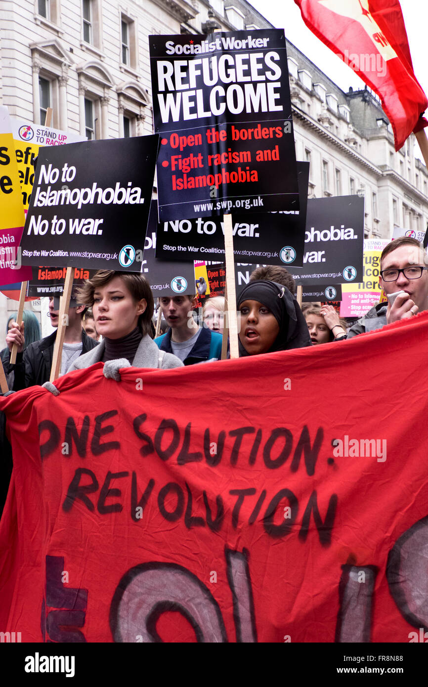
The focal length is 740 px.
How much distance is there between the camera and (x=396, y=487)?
2.59m

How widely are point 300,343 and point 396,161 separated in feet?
177

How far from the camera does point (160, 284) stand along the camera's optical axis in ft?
19.2

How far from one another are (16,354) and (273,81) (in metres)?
1.96

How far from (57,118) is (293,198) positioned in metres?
18.9

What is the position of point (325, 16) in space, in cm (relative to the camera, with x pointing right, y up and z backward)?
(50, 147, -335)

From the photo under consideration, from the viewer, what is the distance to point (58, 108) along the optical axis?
21422mm

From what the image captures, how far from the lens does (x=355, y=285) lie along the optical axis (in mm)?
10461

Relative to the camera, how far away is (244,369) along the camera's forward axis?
2.83 m

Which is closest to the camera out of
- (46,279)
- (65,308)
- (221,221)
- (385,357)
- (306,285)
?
(385,357)

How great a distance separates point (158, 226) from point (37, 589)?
224cm

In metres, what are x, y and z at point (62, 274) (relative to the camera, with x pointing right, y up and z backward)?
(-1.12, 0.51, -5.49)

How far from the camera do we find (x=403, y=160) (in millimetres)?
56094

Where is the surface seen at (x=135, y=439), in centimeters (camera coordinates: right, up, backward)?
(-31, -37, -291)

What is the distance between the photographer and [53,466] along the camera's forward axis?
9.77 feet

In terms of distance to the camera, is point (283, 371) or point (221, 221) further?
point (221, 221)

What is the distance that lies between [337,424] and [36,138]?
13.2 feet

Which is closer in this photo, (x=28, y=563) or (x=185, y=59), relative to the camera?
(x=28, y=563)

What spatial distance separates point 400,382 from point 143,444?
3.29 feet

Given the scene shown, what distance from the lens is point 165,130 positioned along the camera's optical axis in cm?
402

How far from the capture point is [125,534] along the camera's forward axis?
2.83 metres

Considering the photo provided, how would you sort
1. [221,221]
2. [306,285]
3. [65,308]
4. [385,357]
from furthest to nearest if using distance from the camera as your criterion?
[306,285] → [221,221] → [65,308] → [385,357]

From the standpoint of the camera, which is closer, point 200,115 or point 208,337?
point 200,115
